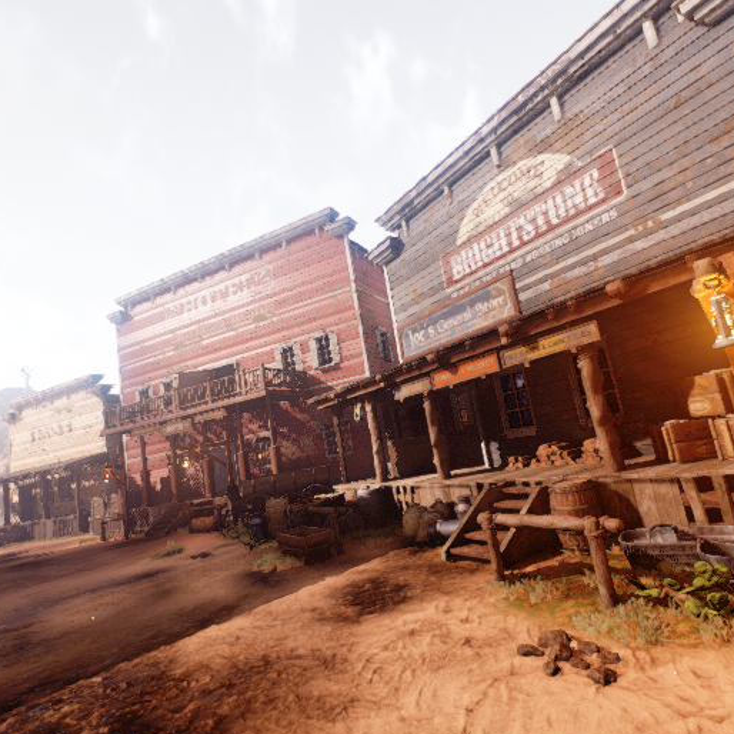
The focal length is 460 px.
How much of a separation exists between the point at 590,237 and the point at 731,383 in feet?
13.0

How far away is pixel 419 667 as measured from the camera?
164 inches

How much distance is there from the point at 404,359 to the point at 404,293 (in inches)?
148

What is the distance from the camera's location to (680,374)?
7.63 metres

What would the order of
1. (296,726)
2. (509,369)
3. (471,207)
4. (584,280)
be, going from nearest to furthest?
(296,726) < (584,280) < (509,369) < (471,207)

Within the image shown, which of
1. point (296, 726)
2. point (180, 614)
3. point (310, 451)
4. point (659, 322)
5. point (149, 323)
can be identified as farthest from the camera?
point (149, 323)

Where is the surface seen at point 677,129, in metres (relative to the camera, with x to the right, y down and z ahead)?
(5.25, -4.01, 7.50)

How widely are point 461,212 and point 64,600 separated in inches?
495

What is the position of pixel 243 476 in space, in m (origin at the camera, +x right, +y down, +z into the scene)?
(-4.98, 4.43, 18.81)

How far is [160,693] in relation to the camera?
15.3ft

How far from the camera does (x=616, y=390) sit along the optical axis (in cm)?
853

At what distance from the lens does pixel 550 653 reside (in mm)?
3907

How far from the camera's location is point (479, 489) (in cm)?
947

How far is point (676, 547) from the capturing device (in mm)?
5128

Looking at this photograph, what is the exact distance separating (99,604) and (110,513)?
16025 mm

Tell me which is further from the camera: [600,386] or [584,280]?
[584,280]

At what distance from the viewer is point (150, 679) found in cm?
506

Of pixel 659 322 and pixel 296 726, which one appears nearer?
pixel 296 726

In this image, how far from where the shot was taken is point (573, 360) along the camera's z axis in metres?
9.39

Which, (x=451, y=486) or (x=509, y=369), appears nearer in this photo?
(x=451, y=486)

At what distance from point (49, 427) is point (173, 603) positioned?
90.8 ft

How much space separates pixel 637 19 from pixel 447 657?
10.3 metres

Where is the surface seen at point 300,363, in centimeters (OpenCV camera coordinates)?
(-303, -18, 2126)
